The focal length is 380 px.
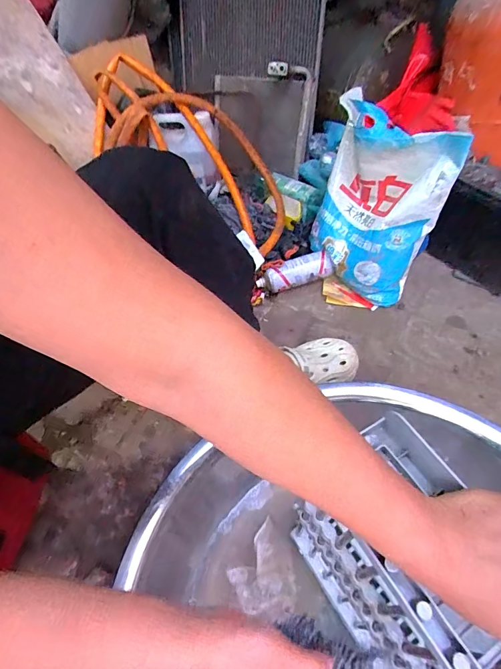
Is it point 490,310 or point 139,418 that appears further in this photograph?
point 490,310

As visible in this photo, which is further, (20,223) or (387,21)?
(387,21)

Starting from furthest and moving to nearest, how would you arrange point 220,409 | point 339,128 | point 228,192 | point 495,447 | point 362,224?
point 339,128 > point 228,192 > point 362,224 > point 495,447 > point 220,409

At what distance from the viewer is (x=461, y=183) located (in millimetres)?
837

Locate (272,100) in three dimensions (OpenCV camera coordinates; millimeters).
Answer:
(60, -642, 1044)

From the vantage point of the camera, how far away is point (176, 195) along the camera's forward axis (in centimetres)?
46.1

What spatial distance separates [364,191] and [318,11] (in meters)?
0.62

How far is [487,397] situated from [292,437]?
0.67 m

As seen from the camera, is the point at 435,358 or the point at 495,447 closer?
the point at 495,447

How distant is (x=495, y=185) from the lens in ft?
2.65

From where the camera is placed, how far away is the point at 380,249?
2.600 feet

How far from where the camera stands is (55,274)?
0.15 m

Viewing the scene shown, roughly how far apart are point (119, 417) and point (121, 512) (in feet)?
0.57

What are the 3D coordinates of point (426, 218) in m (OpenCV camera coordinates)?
(0.347, -0.228, 0.748)

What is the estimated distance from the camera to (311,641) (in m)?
0.35

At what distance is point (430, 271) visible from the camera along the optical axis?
948mm

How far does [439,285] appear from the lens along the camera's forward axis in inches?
36.00

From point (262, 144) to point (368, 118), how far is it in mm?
517

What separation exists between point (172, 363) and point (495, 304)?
0.92 meters

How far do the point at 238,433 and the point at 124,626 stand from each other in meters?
0.23

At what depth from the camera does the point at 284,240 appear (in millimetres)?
936

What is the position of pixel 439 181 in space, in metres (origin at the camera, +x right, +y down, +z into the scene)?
(0.340, -0.274, 0.682)

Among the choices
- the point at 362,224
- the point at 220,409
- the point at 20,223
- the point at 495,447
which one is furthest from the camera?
the point at 362,224
